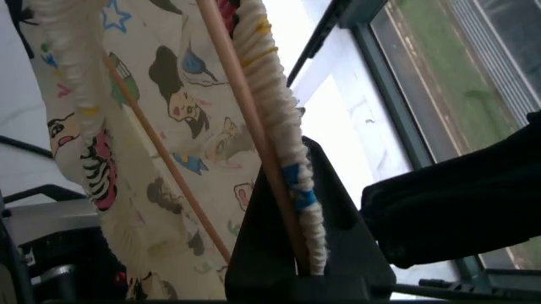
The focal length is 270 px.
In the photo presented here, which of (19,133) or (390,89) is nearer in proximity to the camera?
(19,133)

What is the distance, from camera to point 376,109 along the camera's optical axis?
1.46 metres

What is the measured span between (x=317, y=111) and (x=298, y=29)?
19.77 inches

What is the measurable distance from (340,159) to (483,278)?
2.724 ft

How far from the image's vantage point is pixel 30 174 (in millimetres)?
870

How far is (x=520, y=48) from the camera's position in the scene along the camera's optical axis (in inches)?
36.97

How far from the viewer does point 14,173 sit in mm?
858

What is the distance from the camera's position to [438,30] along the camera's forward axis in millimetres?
1191

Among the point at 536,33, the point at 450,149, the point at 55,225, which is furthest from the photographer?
the point at 450,149

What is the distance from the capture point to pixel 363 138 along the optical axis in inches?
53.75

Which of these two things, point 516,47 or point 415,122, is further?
point 415,122

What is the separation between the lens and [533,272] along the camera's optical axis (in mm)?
1073

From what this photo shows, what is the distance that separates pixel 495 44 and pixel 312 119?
751 millimetres

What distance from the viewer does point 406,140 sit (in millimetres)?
1399

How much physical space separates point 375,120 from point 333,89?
10.92 inches

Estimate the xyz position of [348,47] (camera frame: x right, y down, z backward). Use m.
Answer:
(0.457, -0.602, -1.567)

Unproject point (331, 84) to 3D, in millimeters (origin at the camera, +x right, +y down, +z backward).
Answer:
(326, -352, -1427)

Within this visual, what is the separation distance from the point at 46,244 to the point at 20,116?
1.757 ft

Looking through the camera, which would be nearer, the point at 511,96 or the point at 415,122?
the point at 511,96

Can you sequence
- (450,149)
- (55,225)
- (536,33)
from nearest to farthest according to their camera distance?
(55,225)
(536,33)
(450,149)

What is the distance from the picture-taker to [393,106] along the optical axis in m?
1.44

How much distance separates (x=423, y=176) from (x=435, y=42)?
88.5 cm

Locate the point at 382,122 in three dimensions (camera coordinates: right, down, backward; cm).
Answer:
(59.8, -15.9, -144.0)
